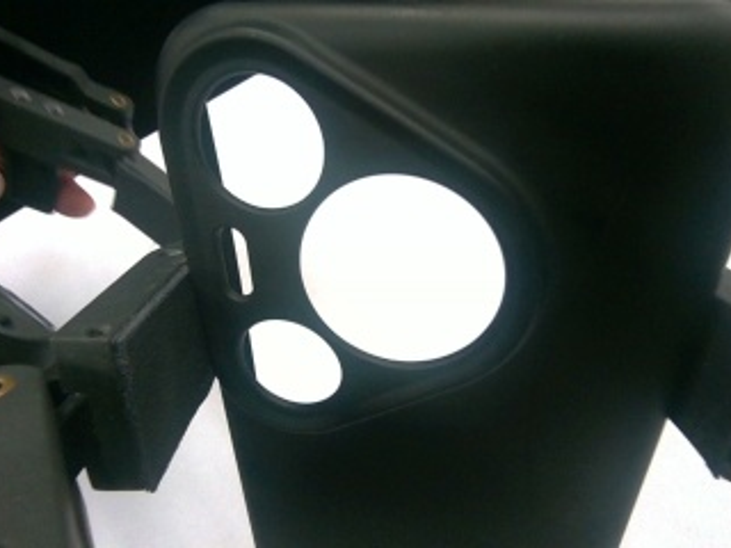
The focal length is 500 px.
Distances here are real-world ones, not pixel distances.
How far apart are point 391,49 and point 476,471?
0.072 metres

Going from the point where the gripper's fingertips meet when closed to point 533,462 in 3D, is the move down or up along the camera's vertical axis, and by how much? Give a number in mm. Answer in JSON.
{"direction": "down", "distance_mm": 27}

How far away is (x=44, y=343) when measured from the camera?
0.401 feet

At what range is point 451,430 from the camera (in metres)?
0.086

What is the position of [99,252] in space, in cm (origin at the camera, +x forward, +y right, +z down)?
(38.0, -20.0, -1.6)

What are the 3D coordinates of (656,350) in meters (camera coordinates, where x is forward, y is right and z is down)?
(0.077, 0.046, 0.012)

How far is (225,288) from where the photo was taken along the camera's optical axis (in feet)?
0.271

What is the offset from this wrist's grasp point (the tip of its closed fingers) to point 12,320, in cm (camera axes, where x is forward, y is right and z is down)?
(0.9, -9.7, 0.5)

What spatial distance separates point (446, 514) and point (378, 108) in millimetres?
76

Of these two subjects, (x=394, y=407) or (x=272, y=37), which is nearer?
(x=272, y=37)

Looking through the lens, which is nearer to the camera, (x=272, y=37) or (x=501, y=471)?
(x=272, y=37)

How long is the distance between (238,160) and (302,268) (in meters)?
0.350

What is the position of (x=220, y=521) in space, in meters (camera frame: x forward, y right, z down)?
(0.228, -0.066, 0.113)

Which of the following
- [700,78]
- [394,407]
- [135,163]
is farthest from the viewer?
[135,163]

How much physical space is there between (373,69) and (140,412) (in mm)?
58

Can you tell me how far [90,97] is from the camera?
181 mm

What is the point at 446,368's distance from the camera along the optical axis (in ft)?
0.272

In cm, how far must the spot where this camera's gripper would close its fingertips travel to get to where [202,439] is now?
19.1

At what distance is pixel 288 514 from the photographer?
3.91 inches

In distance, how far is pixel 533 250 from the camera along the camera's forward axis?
0.072 meters

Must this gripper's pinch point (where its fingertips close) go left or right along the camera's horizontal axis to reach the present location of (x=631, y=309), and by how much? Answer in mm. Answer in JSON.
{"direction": "right", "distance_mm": 28}

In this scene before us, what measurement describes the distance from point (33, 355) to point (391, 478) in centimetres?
9.3

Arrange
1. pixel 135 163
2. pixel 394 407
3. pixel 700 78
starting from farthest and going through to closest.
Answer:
pixel 135 163
pixel 394 407
pixel 700 78

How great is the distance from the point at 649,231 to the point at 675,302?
0.013 metres

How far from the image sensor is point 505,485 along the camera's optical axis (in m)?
0.091

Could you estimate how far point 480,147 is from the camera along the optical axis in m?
0.066

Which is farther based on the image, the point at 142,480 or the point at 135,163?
the point at 135,163
